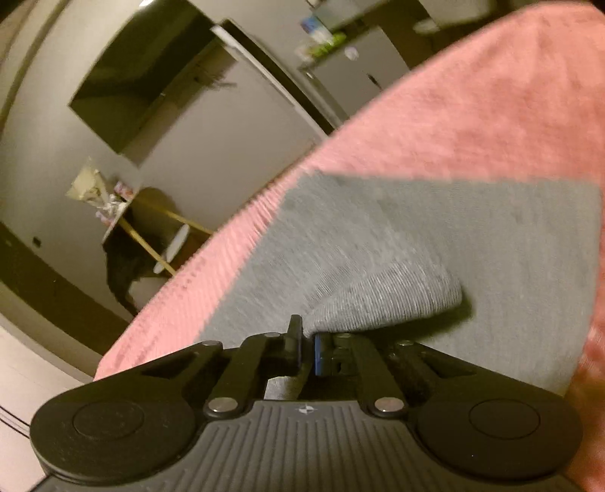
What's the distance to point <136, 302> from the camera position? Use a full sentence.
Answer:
The distance from the camera to point <136, 302> is 179.9 centimeters.
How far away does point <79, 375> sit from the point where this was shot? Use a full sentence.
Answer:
The depth at point <79, 375> is 118.6 centimeters.
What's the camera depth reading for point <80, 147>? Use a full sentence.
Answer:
Along the camera's viewing axis, point <80, 147> is 143.9 centimeters out.
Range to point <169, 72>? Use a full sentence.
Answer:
The range from the camera to point <169, 72> is 125.9 centimeters.
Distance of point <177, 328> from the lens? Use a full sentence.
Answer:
The camera sees point <177, 328> at a depth of 37.4 centimeters.
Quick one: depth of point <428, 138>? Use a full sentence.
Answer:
The distance from the camera to point <428, 138> is 23.9 centimeters.
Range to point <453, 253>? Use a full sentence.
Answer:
The z-distance from the camera to point <453, 253> is 15.4 centimeters.
